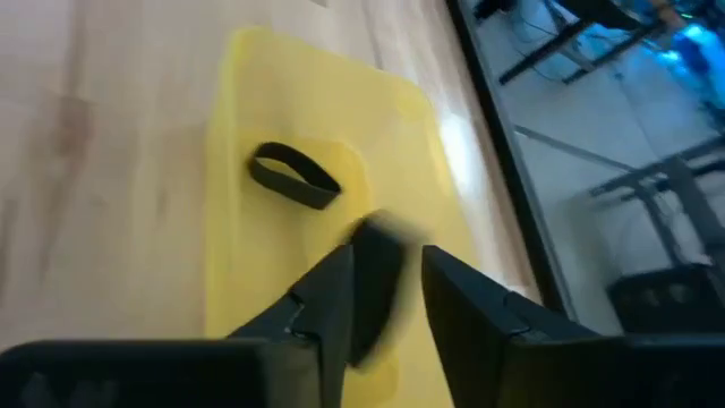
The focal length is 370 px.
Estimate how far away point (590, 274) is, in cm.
216.5
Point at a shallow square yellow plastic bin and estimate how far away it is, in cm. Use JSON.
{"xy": [303, 98], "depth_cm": 21.5}
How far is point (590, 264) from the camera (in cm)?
220.9
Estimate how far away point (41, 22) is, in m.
0.181
